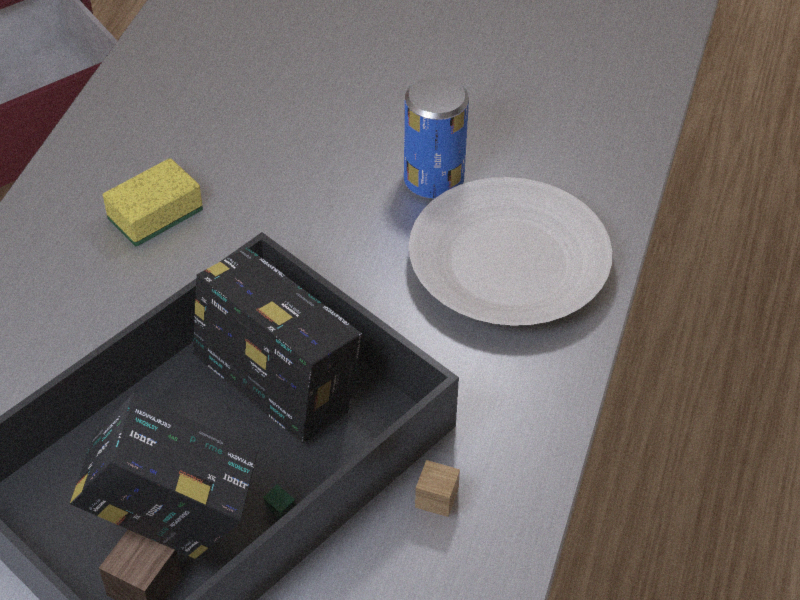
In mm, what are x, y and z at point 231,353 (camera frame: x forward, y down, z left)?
(1299, 50, 156)

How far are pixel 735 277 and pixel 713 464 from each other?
14.90 inches

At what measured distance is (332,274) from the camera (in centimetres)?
143.7

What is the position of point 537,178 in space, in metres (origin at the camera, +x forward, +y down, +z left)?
(1.533, -0.133, -0.151)

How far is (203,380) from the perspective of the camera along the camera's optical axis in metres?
1.342

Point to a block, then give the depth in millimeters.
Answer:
(279, 501), 1228 millimeters

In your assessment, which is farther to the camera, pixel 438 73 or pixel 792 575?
pixel 792 575

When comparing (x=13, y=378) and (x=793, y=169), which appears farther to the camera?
(x=793, y=169)

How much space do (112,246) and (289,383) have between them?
31.8cm

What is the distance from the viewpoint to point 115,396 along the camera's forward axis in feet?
4.348

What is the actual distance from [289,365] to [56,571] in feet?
0.875

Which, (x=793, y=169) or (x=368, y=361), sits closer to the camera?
(x=368, y=361)

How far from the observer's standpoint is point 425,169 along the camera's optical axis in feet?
4.839

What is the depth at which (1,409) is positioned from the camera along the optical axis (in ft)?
4.334

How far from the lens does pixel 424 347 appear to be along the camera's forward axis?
4.510ft

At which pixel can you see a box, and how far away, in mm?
[165, 477], 1097 mm

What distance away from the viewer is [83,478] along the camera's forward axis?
1132 millimetres

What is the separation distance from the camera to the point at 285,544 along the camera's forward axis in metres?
1.174

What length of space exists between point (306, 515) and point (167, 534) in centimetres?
11.6
